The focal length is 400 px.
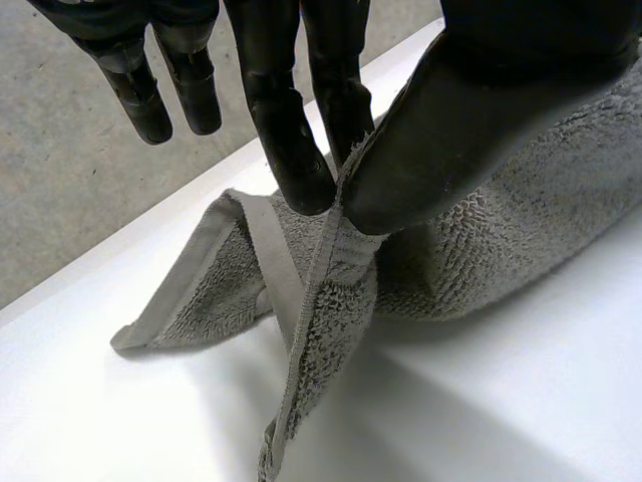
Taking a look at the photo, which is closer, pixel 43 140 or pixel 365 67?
pixel 43 140

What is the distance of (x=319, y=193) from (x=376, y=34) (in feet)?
2.957

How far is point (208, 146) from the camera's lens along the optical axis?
2.414ft

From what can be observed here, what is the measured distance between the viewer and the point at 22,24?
1.833ft

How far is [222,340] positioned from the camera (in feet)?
0.969

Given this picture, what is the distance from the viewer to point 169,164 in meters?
0.704

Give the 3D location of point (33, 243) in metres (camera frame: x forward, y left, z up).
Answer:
(0.617, 0.456, 0.001)

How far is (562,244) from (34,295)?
680mm

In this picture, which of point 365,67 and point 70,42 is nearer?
point 70,42

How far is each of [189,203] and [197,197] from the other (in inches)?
0.63

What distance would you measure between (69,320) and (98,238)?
11.28 inches

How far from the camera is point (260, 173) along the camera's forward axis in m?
0.575

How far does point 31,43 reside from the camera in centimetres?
56.8

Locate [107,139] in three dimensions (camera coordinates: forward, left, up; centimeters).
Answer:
(64.4, 35.3, 17.3)

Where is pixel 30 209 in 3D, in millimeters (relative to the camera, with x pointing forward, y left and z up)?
(607, 453, 54)

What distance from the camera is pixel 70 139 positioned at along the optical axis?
61.7 centimetres

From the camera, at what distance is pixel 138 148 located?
0.672m

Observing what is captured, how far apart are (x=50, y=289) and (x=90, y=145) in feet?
0.776

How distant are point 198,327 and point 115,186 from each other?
18.92 inches

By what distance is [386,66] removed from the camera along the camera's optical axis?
81.0 centimetres

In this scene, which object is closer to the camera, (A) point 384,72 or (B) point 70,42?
(B) point 70,42
